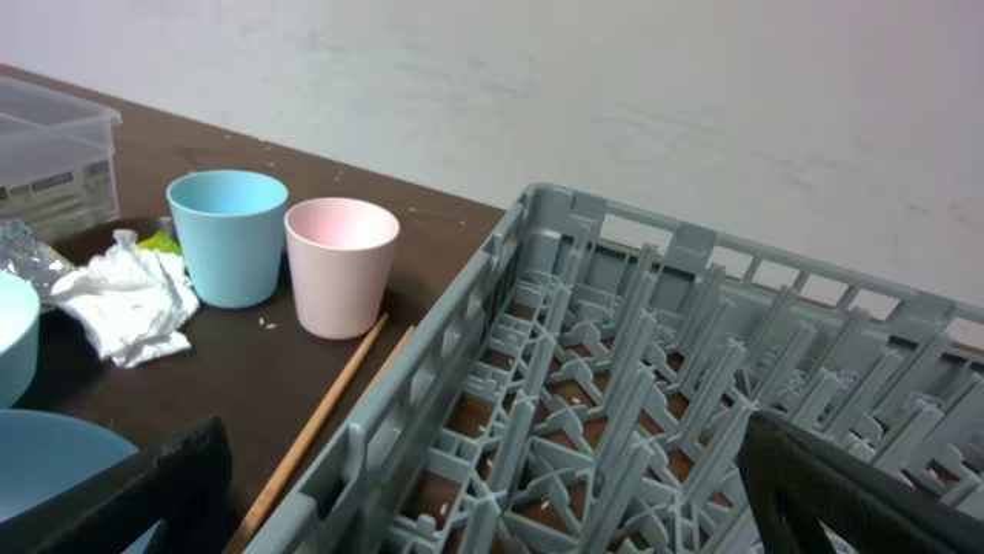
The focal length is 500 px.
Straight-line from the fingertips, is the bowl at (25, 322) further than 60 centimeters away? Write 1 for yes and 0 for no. 0
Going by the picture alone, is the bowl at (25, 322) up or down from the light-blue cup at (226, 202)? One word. down
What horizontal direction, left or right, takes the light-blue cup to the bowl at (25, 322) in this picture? left
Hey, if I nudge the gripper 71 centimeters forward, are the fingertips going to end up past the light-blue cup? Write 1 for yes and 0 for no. 1
